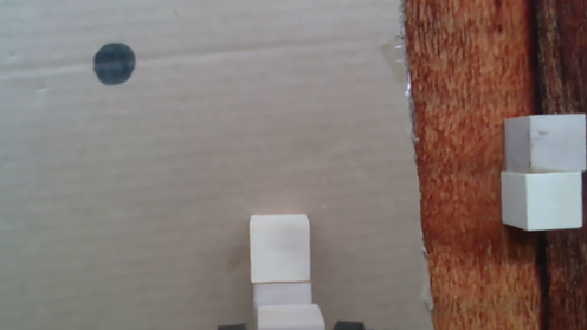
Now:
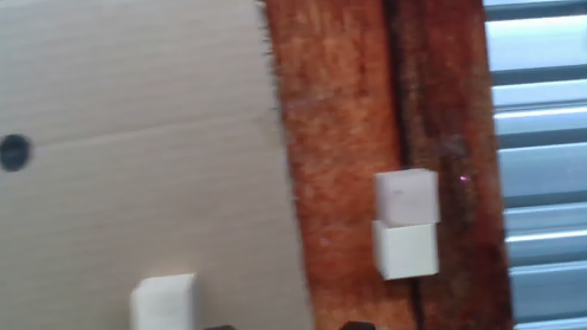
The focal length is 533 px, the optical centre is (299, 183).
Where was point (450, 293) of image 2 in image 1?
[579, 259]
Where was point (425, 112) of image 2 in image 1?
[562, 55]
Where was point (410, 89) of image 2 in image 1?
[547, 28]
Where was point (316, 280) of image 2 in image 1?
[434, 235]
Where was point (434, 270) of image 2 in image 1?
[580, 223]
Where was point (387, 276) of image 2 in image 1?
[526, 227]
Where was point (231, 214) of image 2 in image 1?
[348, 152]
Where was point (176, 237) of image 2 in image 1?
[286, 173]
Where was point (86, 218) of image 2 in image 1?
[189, 145]
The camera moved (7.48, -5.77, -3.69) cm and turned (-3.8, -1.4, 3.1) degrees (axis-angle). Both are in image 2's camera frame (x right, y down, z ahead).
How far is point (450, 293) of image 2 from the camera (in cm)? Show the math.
Match in image 1: (579, 259)
Lens distortion: small
Corrected for the turn = (579, 259) rotated by (3.8, 1.4, -3.1) degrees = (597, 208)
Parallax in x = 597 - 450 = 147 px
Pixels from centre = 597 - 299 = 298 px
Depth = (focal length * move right - pixels from centre * move ahead) / parallax = (533 * 7.48 - 298 * (-3.69)) / 147 = (3986.84 - (-1099.62)) / 147 = 5086.46 / 147 = 34.6 cm
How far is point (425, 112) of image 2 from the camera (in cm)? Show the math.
Match in image 1: (562, 55)
Lens distortion: small
Corrected for the turn = (562, 55) rotated by (3.8, 1.4, -3.1) degrees = (575, 0)
Parallax in x = 575 - 425 = 150 px
Pixels from centre = 575 - 299 = 276 px
Depth = (focal length * move right - pixels from centre * move ahead) / parallax = (533 * 7.48 - 276 * (-3.69)) / 150 = (3986.84 - (-1018.44)) / 150 = 5005.28 / 150 = 33.4 cm
